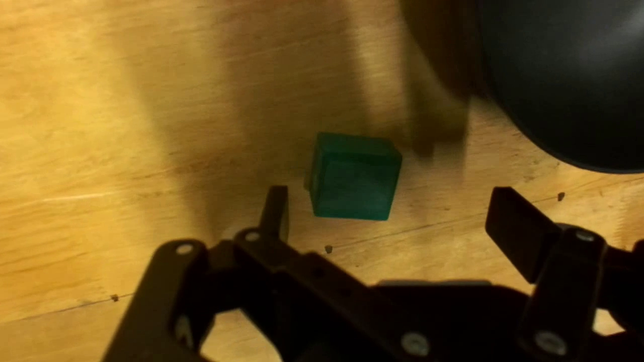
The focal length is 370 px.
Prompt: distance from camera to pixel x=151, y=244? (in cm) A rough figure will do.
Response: 22

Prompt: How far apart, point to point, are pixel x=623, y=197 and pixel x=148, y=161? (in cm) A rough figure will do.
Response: 29

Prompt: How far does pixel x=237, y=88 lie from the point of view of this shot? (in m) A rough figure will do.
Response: 0.19

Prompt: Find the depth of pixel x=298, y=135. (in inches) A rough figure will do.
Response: 8

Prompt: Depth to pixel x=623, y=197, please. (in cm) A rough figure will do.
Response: 24

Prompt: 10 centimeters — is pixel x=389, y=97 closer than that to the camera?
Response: no

